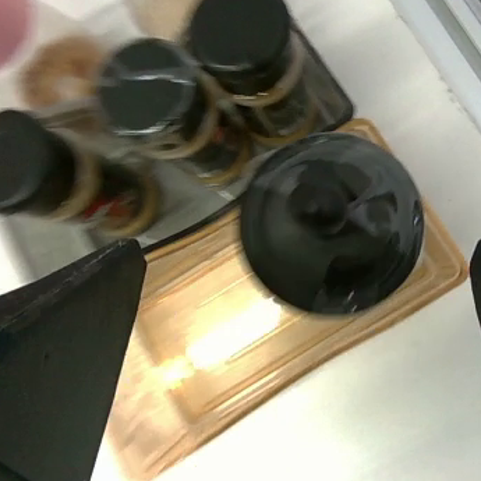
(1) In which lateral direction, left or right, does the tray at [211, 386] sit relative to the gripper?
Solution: Left
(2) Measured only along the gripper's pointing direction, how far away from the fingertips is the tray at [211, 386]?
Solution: 0.019m
